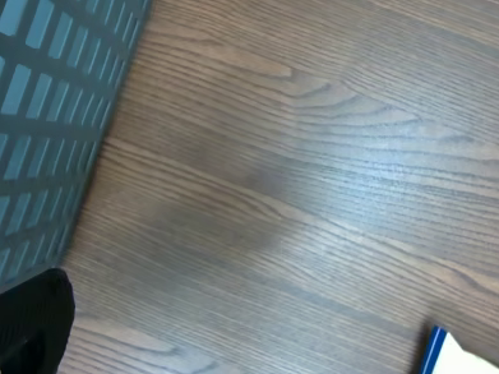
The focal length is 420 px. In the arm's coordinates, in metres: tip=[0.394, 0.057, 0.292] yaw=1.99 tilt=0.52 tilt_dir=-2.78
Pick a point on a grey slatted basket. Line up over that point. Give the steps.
Grey slatted basket: at (7, 31)
Spot straight below the gripper: (270, 202)
Gap right in the image ~ -0.123 m
Gap up in the image ~ 0.092 m
Image right, in the arm's axes = (cos(yaw), sin(yaw)) = (cos(1.99), sin(1.99)) = (-0.407, 0.913)
Image up, in the arm's axes = (-sin(yaw), cos(yaw)) = (-0.913, -0.407)
Move = gap right * image right + gap up * image up = -0.123 * (-0.407, 0.913) + 0.092 * (-0.913, -0.407) = (-0.034, -0.150) m
Goal = tip + move = (0.394, 0.057) + (-0.034, -0.150) = (0.360, -0.093) m
Length of the move = sqrt((-0.034)**2 + (-0.150)**2) = 0.154 m
Lined up before the move (within 0.02 m)? 0.154 >= 0.02, so no
